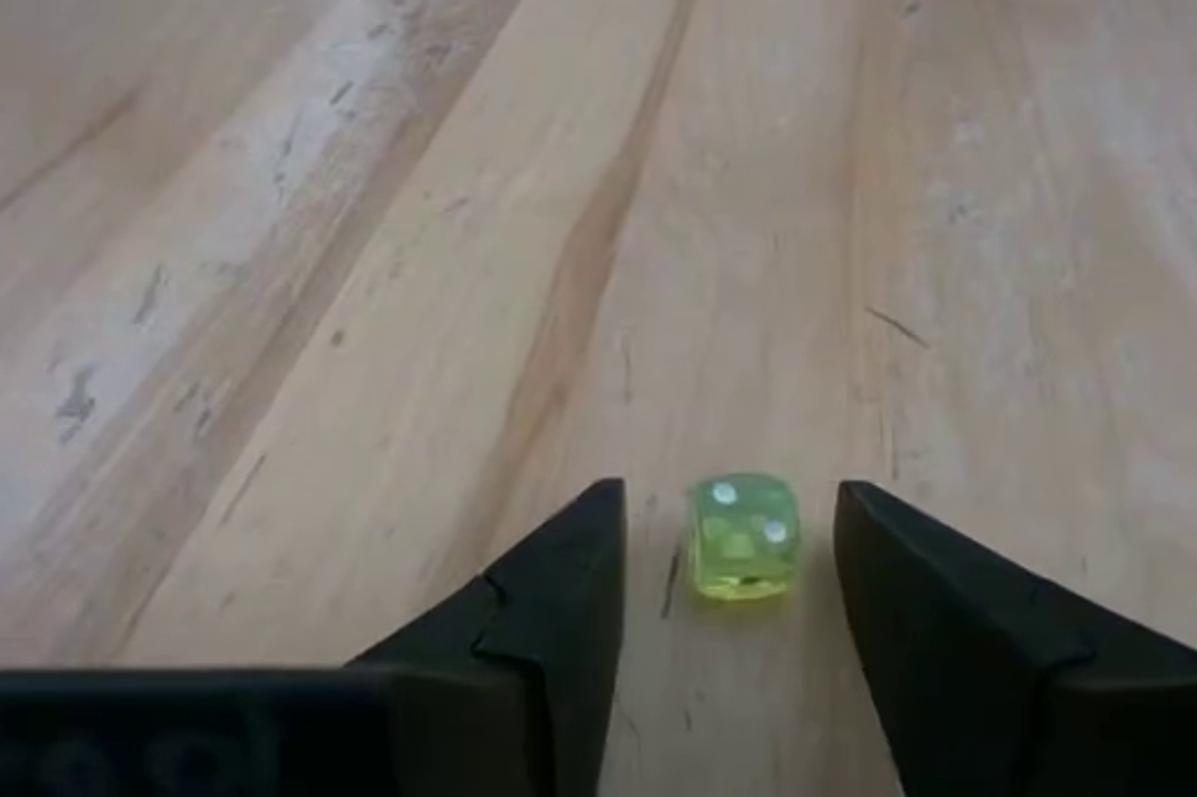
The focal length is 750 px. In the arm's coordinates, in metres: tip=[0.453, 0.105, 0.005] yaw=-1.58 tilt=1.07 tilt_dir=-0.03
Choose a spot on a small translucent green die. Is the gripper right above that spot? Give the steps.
Small translucent green die: at (742, 539)
Where the gripper would land: (727, 511)
Error right in the image ≈ 0.001 m
Error up in the image ≈ -0.007 m
Image right, in the arm's axes = (cos(yaw), sin(yaw)) = (cos(-1.58), sin(-1.58)) = (-0.009, -1.000)
Image up, in the arm's axes = (-sin(yaw), cos(yaw)) = (1.000, -0.009)
Move = error right · image right + error up · image up = 0.001 · (-0.009, -1.000) + (-0.007) · (1.000, -0.009) = (-0.007, -0.001) m
Goal = tip + move = (0.453, 0.105) + (-0.007, -0.001) = (0.446, 0.104) m
Distance to move = √((-0.007)² + (-0.001)²) = 0.007 m
Lined up (within 0.02 m)? 0.007 < 0.02, so yes
